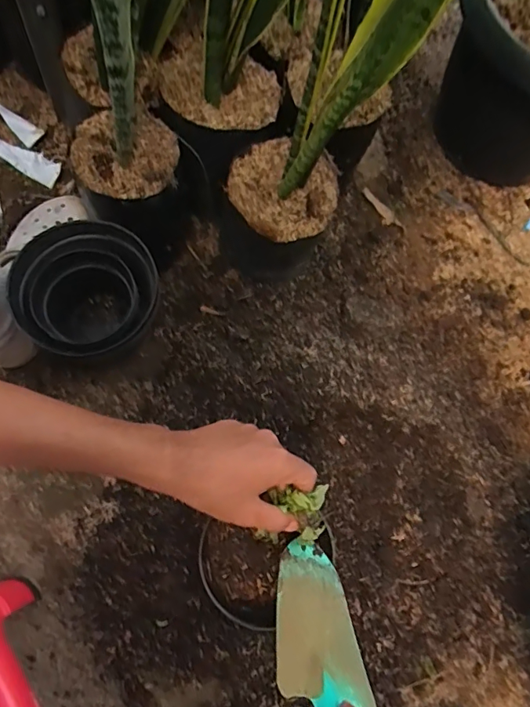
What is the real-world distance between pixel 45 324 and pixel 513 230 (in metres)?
0.76

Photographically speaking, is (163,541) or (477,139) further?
(477,139)

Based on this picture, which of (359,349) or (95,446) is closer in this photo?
(95,446)

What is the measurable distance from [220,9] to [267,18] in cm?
5.5

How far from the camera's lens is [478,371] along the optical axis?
2.454 feet

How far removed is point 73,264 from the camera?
60.3 centimetres

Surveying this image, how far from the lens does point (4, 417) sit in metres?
0.31

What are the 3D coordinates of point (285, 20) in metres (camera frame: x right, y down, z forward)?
(0.030, -0.494, 0.745)

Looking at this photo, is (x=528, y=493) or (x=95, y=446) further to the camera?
(x=528, y=493)

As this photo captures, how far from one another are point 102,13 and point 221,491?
0.42m

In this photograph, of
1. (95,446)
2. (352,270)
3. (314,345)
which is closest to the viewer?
(95,446)

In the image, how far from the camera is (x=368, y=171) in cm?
85.8

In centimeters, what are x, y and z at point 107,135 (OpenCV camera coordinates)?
(-20.5, -28.3, 64.0)

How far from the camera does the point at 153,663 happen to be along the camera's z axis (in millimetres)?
593

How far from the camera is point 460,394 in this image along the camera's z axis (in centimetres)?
71.5

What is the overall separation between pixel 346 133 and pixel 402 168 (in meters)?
0.22

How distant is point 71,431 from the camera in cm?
32.6

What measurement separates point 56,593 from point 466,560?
1.763 feet

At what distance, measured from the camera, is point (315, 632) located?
0.38 m

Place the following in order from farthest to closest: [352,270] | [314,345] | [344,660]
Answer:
[352,270] > [314,345] > [344,660]

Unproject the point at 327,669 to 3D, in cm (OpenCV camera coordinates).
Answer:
(4.6, 23.5, 35.8)

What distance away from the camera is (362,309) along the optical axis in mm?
728

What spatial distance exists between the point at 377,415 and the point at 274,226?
27.6cm
